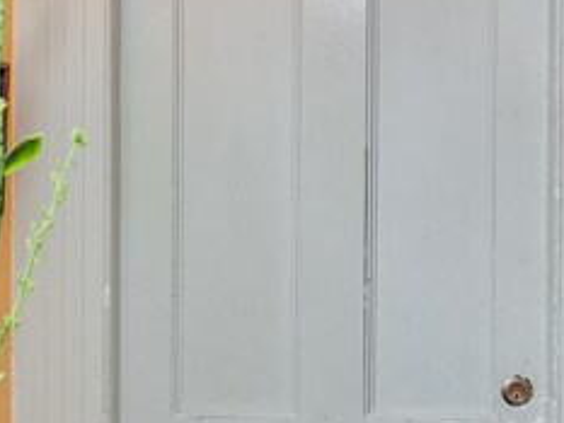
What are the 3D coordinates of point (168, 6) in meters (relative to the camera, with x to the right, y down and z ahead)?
(-0.19, -0.35, 1.95)

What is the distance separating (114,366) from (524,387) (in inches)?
26.7

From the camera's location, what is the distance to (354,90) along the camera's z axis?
1.94 metres

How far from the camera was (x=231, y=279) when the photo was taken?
197cm

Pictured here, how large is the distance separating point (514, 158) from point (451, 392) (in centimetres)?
41

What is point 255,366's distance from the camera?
198 centimetres

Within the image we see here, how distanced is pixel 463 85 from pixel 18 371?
0.87 metres

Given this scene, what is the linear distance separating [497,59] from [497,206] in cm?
25

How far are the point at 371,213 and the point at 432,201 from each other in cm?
10

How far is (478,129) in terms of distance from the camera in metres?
1.93

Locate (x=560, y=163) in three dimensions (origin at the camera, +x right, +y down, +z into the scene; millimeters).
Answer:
(448, -78, 1851)

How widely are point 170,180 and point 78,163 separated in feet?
0.52

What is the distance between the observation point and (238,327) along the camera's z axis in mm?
1975

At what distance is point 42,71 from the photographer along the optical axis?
1.88 metres

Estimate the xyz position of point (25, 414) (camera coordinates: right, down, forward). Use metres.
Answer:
(-0.41, 0.33, 1.92)

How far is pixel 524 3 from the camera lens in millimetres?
1913

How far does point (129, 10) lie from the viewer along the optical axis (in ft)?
6.41

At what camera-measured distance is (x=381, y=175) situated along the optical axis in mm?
1947
